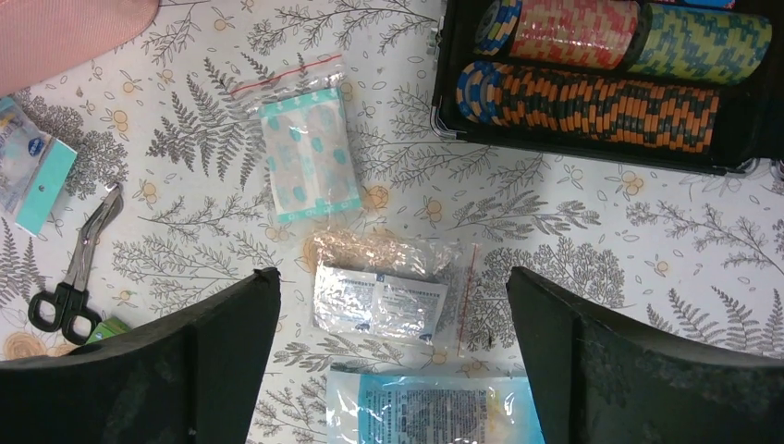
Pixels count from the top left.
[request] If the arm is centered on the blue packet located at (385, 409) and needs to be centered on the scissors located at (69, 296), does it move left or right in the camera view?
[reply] Left.
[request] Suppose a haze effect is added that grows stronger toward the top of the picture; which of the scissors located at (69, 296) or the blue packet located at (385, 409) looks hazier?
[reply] The scissors.
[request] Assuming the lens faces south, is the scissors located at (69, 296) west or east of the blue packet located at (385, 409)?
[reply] East.
